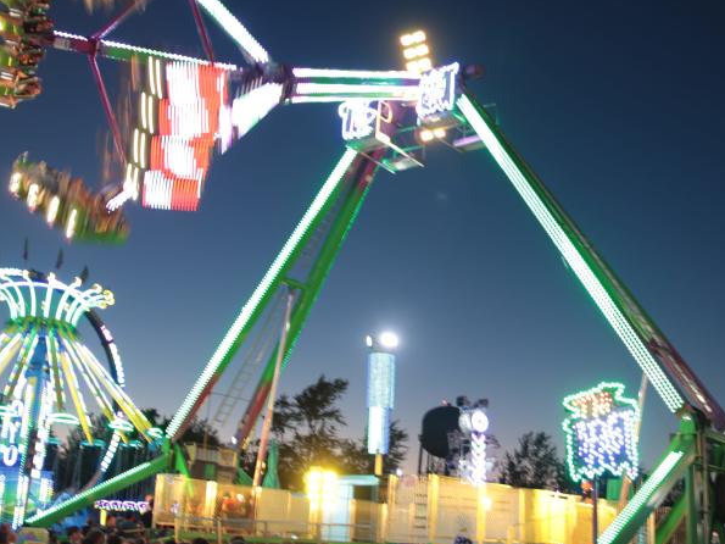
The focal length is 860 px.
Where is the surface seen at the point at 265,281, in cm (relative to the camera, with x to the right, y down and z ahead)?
(-301, 28, 2695)

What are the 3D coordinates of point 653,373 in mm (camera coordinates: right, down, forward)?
(6264, 2188, 18213)

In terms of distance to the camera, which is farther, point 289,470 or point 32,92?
point 289,470

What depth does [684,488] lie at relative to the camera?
17494 mm

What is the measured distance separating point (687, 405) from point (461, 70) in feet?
37.4

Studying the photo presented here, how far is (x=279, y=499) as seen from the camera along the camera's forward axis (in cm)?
2388

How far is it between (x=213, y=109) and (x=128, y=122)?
5.95ft

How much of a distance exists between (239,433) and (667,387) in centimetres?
1418

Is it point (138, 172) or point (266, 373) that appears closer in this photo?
point (138, 172)

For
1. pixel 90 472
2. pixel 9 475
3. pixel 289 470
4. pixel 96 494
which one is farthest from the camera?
pixel 90 472

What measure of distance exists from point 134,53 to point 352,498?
43.6ft

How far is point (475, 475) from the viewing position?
90.9ft

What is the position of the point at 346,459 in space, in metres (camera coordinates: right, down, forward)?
(-1.06, 12.90, 59.59)

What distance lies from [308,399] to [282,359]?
32.7m

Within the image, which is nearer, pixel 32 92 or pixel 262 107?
pixel 32 92

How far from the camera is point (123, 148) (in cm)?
1675

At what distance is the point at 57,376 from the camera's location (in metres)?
36.5

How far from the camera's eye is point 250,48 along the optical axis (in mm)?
22262

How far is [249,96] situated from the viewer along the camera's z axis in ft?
69.2

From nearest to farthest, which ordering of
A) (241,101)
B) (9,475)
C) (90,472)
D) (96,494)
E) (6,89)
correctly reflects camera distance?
1. (6,89)
2. (241,101)
3. (96,494)
4. (9,475)
5. (90,472)

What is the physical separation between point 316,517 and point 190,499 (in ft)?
11.6

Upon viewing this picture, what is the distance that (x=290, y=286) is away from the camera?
27.4 m

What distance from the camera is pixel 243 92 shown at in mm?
21157
